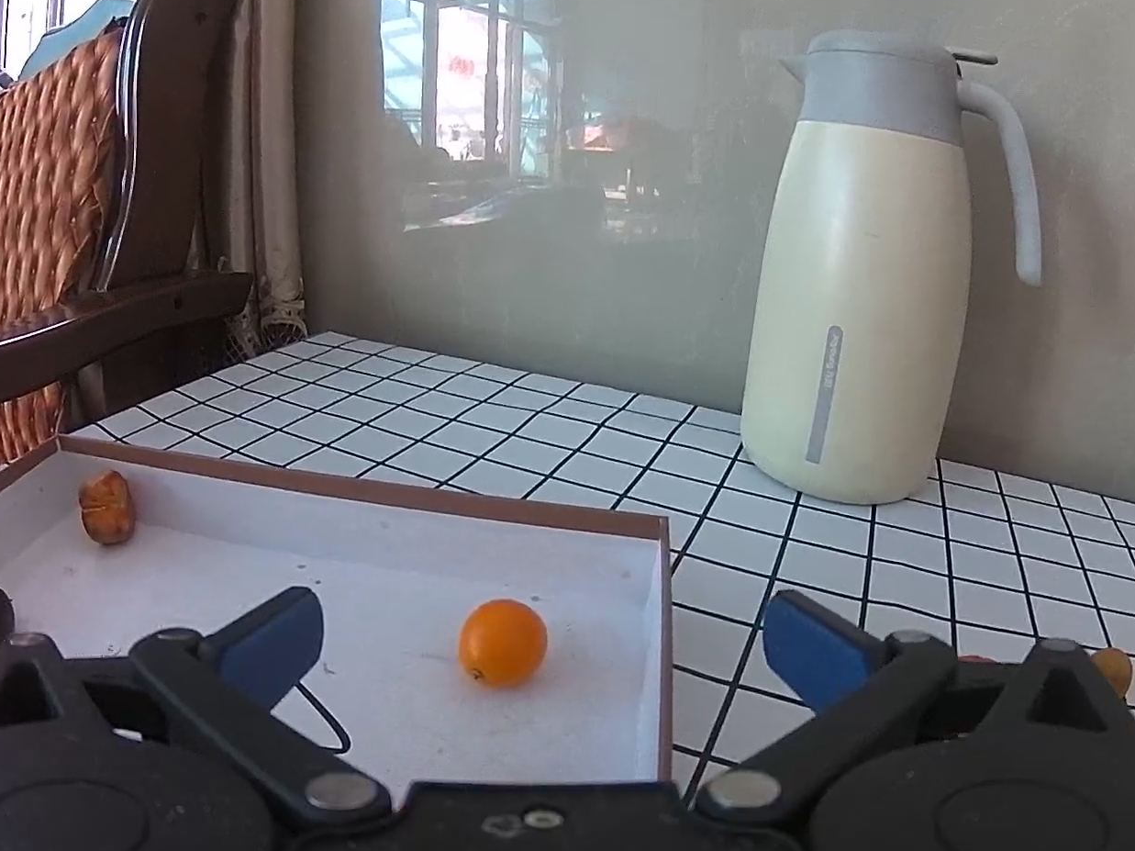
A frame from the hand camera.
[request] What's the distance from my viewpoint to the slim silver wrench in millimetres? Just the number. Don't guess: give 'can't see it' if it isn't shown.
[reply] can't see it
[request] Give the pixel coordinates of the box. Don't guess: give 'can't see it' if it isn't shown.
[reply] (658, 638)
